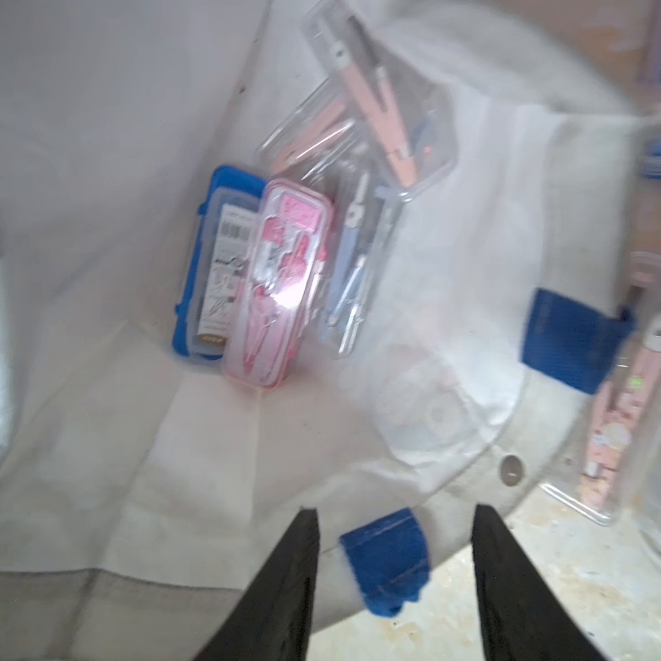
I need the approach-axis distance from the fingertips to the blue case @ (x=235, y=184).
0.224 metres
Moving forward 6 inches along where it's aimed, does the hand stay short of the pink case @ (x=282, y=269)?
yes
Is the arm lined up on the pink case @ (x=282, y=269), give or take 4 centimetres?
no
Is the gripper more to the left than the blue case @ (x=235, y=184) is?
no
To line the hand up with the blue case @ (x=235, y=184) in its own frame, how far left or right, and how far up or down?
left: 0.112 metres, then up: 0.054 metres
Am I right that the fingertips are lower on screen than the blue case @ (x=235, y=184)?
yes
